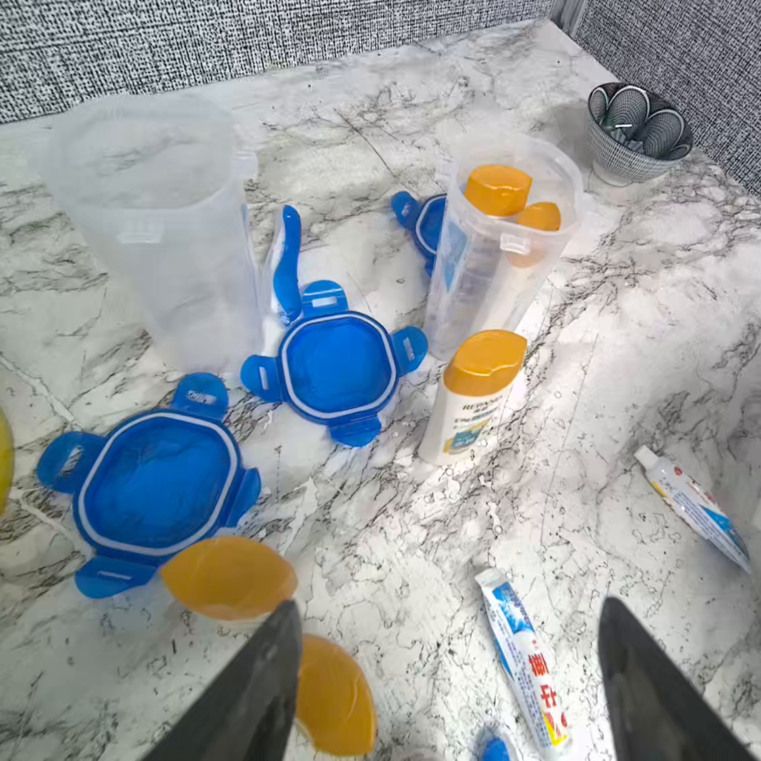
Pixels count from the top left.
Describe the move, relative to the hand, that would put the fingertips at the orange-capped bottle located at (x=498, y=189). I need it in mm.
34 millimeters right / 54 millimeters up / 217 millimeters forward.
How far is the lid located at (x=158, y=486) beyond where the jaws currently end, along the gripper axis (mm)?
141 millimeters.
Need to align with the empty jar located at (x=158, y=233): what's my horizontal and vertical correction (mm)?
119 millimeters left / 48 millimeters up.
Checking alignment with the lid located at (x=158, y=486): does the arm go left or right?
Left.
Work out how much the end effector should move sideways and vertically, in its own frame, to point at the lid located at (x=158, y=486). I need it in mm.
163 millimeters left / 89 millimeters down.
